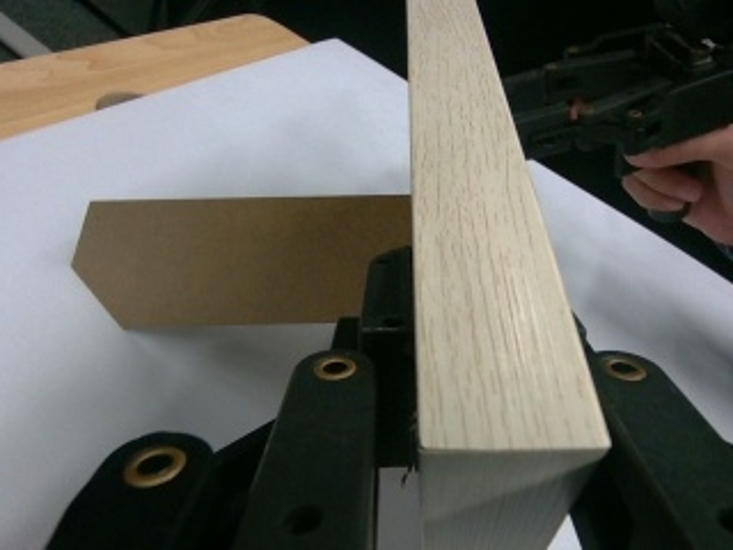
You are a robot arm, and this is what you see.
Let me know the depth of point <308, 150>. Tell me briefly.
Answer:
Close to 15.6 inches.
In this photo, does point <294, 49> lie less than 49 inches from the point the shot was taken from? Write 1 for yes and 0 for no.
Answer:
1
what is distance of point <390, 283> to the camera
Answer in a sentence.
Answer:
It's about 3.9 inches away.
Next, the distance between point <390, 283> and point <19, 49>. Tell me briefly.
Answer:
64.4 inches or so.
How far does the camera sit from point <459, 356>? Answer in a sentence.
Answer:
The camera is 2.6 inches from point <459, 356>.
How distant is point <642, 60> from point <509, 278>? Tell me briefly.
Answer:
About 9.6 inches apart.
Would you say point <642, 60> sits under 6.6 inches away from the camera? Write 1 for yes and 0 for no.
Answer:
0
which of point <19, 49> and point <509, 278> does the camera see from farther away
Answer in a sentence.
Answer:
Point <19, 49> sits farther back.
